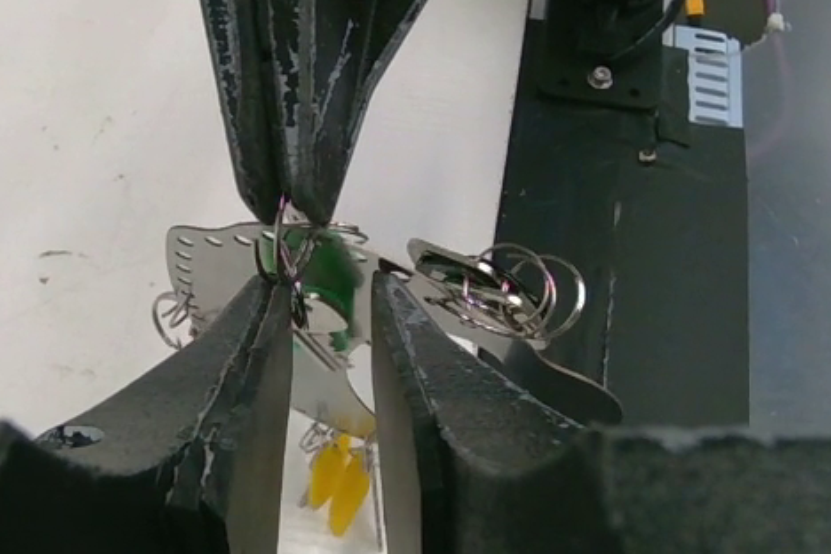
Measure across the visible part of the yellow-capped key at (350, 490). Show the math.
Physical size ~ 3.4 cm
Edges: (331, 530), (365, 462)
Apparent size = sqrt((365 - 331)**2 + (530 - 462)**2) = 76 px
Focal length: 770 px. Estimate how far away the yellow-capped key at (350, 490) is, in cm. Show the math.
Depth = focal length * physical size / apparent size = 770 * 3.4 / 76 = 34.4 cm
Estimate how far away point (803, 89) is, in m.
0.44
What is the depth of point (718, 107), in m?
0.44
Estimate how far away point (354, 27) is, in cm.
14.0
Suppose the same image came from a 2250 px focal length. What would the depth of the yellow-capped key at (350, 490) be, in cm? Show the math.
Depth = focal length * physical size / apparent size = 2250 * 3.4 / 76 = 100.7 cm
